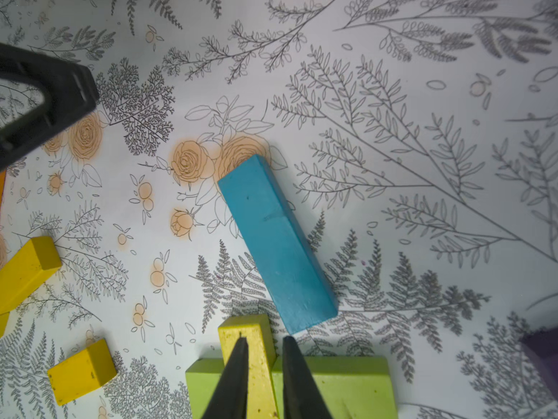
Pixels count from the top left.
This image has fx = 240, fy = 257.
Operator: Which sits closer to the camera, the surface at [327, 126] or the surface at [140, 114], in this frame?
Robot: The surface at [327, 126].
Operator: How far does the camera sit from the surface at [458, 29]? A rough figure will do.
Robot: Roughly 119 mm.
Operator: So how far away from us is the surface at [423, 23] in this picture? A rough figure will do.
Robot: Roughly 122 mm.
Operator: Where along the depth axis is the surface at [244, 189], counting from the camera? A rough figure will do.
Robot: Roughly 134 mm.
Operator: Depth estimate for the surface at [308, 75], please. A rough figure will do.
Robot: Roughly 138 mm.
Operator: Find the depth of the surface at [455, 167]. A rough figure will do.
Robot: Roughly 120 mm.
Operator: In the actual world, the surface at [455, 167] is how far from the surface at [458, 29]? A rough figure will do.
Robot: Roughly 59 mm.
